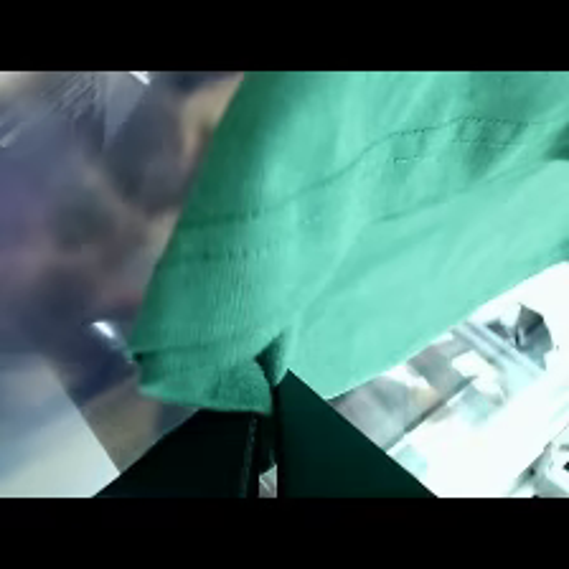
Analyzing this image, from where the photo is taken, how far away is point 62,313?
6.65 inches

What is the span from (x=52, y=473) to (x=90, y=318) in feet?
0.225

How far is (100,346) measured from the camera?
185mm

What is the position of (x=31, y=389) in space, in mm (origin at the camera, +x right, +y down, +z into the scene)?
(-69, 28, 180)

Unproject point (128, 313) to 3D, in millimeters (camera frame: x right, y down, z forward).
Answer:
(-41, 6, 184)

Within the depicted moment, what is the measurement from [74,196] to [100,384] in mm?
72

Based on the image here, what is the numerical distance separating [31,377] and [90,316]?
2.5 centimetres

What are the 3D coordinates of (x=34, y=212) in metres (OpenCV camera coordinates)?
(-0.055, -0.019, 0.144)

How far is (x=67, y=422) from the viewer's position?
0.651ft

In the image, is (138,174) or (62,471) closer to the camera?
(138,174)

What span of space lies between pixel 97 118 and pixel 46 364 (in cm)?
7.6

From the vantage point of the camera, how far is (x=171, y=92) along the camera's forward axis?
146 mm

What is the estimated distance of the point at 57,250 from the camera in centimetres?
15.5

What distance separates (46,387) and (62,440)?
0.029 m

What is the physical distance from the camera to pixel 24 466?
199mm

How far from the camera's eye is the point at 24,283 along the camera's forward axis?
0.509ft

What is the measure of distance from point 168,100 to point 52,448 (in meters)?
0.121

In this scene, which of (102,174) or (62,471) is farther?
(62,471)

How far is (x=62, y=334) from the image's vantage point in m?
0.173

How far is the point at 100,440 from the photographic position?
214mm

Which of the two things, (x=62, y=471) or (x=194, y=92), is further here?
(x=62, y=471)
